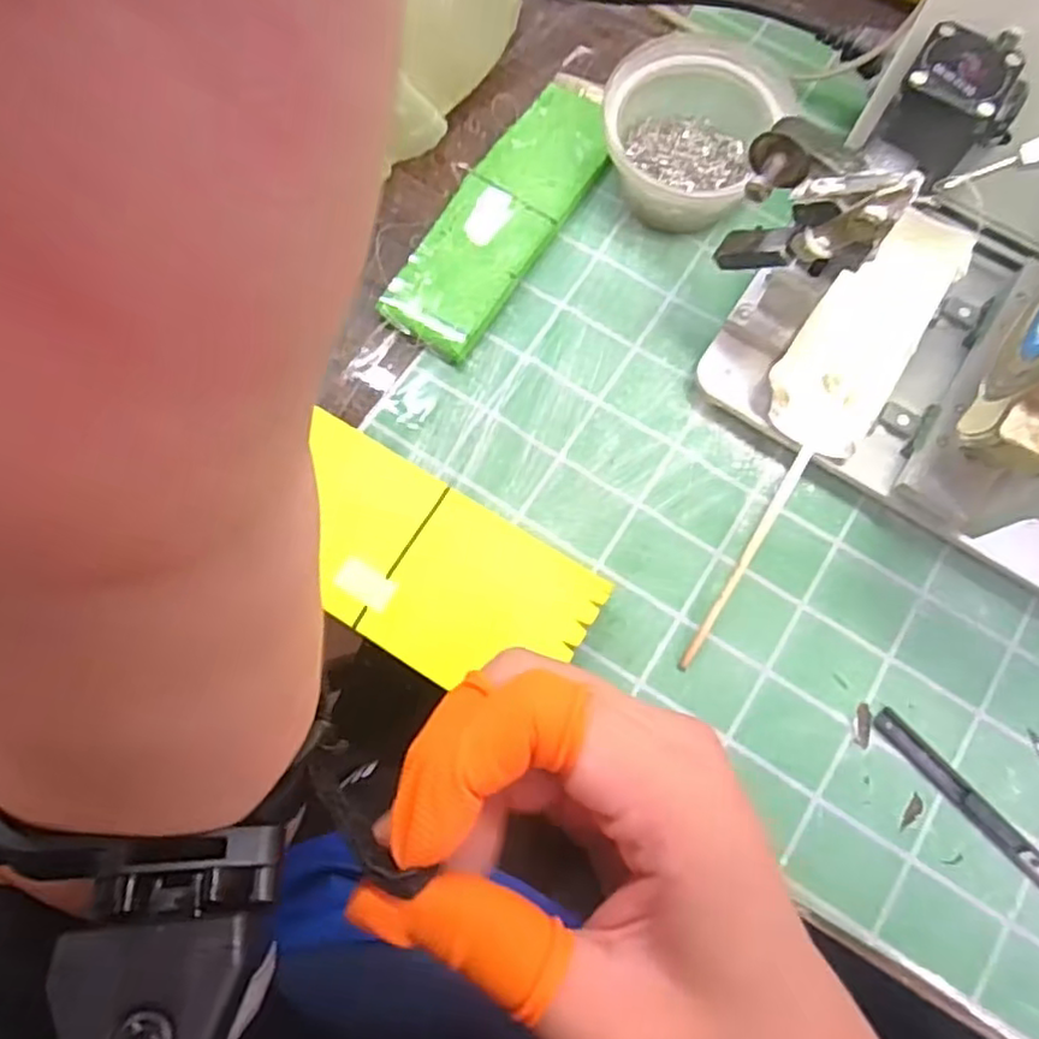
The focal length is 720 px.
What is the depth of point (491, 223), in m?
0.407
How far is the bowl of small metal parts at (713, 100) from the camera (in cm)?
40.4
